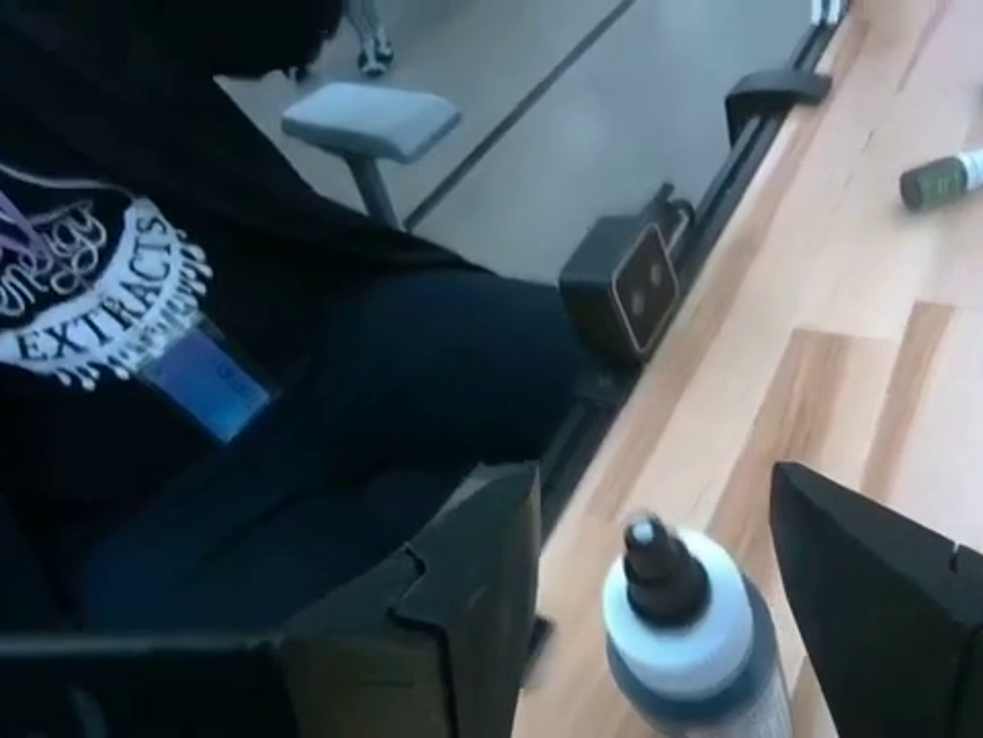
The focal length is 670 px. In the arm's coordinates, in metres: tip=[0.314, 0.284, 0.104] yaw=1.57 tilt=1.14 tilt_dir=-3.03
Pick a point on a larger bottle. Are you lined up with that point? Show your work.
Larger bottle: at (687, 618)
Where the gripper would land if it went straight down: (671, 539)
Error right in the picture: about 0.001 m
Error up in the picture: about -0.014 m
Picture right, in the arm's axes = (cos(yaw), sin(yaw)) = (cos(1.57), sin(1.57)) = (0.001, 1.000)
Picture up, in the arm's axes = (-sin(yaw), cos(yaw)) = (-1.000, 0.001)
Move = error right * picture right + error up * picture up = 0.001 * (0.001, 1.000) + (-0.014) * (-1.000, 0.001) = (0.014, 0.001) m
New position = tip + move = (0.314, 0.284) + (0.014, 0.001) = (0.328, 0.285) m
Distance to move = sqrt(0.014^2 + 0.001^2) = 0.014 m
Lined up (within 0.02 m)? 0.014 < 0.02, so yes
